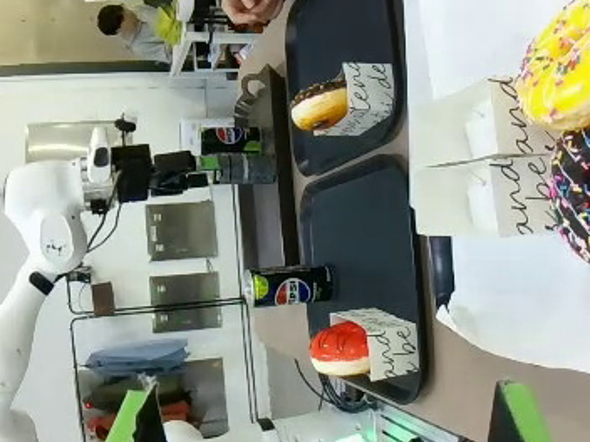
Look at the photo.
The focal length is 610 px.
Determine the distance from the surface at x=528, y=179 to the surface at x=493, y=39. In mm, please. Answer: About 122 millimetres.
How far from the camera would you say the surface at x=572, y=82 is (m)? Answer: About 0.282 metres.
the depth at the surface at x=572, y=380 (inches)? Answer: About 15.3 inches.
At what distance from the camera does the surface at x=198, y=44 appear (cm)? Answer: About 320.6 centimetres.
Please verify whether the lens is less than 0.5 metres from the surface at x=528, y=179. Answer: Yes.
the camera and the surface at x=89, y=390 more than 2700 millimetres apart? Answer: Yes.
